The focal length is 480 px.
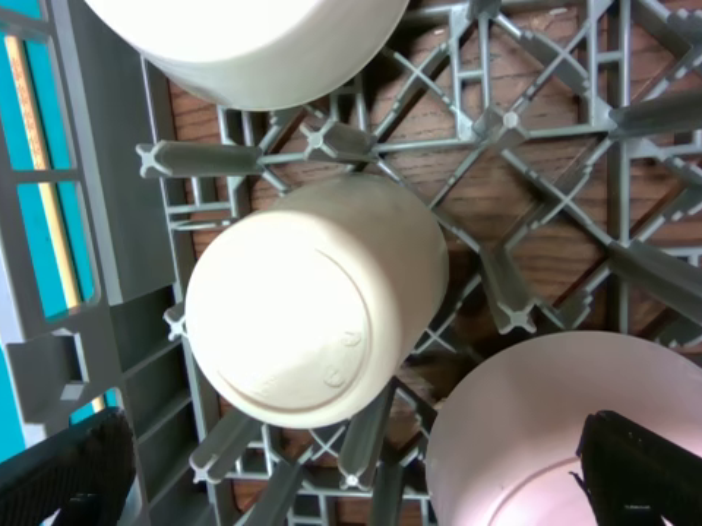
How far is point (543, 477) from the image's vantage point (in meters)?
0.134

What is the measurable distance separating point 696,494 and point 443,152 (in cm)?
16.2

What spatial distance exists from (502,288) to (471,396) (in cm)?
5.1

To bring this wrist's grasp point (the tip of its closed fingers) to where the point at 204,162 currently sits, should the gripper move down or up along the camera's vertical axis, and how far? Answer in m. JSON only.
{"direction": "up", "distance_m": 0.069}

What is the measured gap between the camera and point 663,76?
0.177m

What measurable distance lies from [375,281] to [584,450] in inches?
2.19

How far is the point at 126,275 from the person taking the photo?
0.199 metres

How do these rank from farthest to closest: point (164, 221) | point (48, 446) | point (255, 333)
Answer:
point (164, 221) > point (255, 333) > point (48, 446)

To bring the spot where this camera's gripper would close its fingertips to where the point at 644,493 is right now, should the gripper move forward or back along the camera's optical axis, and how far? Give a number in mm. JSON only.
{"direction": "back", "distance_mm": 19}

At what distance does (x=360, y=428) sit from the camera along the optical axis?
16.9cm

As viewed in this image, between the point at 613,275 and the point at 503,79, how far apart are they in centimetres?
9.3

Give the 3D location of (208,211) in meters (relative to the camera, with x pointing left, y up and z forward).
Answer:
(0.069, 0.025, 0.231)

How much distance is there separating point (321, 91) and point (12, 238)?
113mm

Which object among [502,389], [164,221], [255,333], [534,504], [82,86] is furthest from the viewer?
[164,221]

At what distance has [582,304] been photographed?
0.186 m

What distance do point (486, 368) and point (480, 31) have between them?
0.434 ft

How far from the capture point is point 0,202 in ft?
0.494

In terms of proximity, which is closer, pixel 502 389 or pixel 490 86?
pixel 502 389

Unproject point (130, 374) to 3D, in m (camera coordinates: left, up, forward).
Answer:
(0.095, -0.048, 0.205)

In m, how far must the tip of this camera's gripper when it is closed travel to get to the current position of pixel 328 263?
0.038

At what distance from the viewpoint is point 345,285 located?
0.358ft

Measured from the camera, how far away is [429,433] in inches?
8.13

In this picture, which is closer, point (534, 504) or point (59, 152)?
point (534, 504)

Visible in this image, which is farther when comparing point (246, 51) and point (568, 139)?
point (568, 139)

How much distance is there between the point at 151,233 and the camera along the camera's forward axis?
218 mm

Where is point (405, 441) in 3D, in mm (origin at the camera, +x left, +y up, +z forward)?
(-27, -88, 233)

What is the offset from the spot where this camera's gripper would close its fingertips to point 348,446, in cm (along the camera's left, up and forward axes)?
(0.2, -2.7, 6.4)
